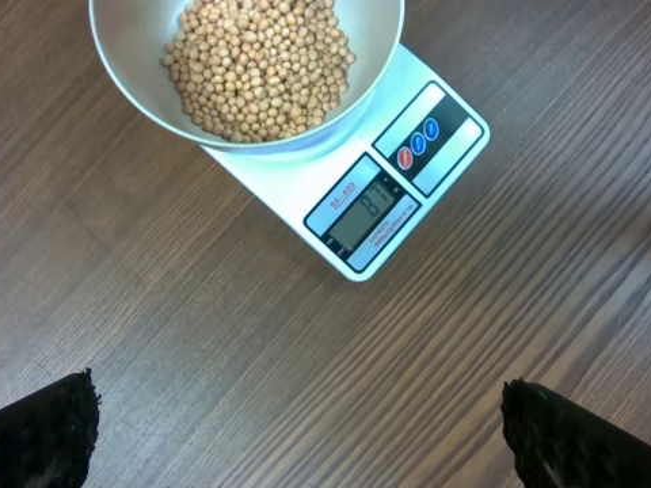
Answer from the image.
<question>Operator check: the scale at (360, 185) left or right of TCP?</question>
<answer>Right</answer>
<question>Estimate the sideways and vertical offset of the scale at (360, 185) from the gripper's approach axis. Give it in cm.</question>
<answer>3.4 centimetres to the right, 2.5 centimetres down</answer>
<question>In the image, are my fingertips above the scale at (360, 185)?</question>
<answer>No</answer>
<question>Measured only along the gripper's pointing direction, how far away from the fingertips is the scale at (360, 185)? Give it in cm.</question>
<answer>Roughly 22.3 centimetres</answer>
